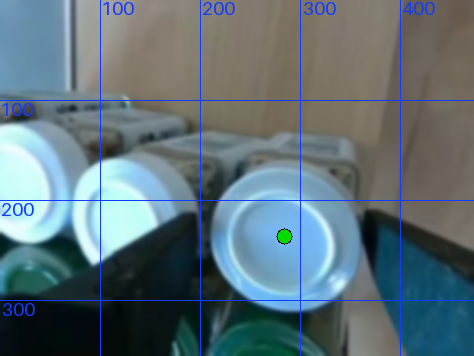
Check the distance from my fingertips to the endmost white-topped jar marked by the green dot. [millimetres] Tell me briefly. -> Around 12 millimeters to the endmost white-topped jar marked by the green dot.
